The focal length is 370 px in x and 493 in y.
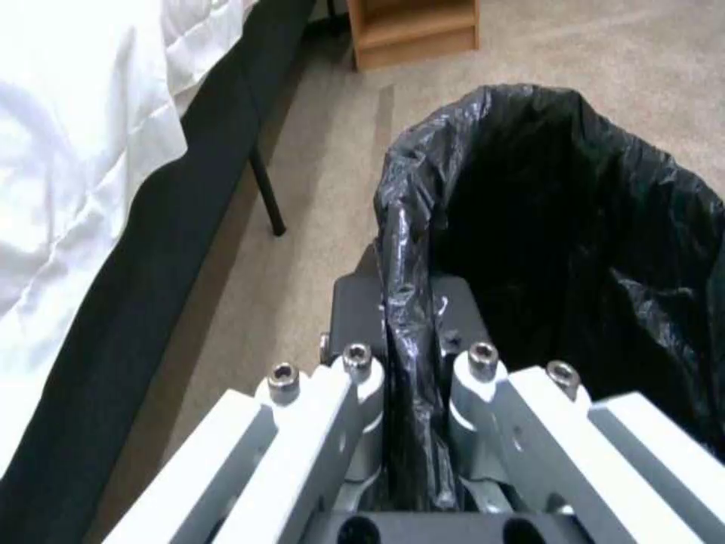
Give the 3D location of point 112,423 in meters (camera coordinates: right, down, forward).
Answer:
(-0.225, 0.105, 0.328)

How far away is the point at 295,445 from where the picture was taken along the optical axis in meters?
0.07

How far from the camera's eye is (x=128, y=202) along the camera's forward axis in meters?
0.32

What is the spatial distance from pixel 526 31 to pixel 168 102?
3.839 ft

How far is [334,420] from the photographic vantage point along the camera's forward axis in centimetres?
7.6

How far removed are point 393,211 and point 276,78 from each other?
740mm

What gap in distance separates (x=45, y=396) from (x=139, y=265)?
0.12 m

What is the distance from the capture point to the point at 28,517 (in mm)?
255

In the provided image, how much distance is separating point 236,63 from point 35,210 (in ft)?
1.42

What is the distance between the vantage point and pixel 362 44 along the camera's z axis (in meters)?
1.21

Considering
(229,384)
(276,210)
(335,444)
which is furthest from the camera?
(276,210)

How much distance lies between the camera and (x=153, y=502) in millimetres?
63

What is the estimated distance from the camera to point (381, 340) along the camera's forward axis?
0.330 feet

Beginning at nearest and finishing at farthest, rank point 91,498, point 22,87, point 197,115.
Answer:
point 22,87 < point 91,498 < point 197,115

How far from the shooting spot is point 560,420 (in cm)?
6.9

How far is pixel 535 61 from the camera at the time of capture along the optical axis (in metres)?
1.03

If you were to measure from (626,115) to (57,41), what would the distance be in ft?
3.21

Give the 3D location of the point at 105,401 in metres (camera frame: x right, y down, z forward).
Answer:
(-0.226, 0.089, 0.322)

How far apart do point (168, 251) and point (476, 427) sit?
411mm

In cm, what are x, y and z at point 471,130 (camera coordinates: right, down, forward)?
(4.5, -4.3, 15.2)

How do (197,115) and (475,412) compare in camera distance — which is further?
(197,115)

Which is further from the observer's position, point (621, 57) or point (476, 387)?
point (621, 57)
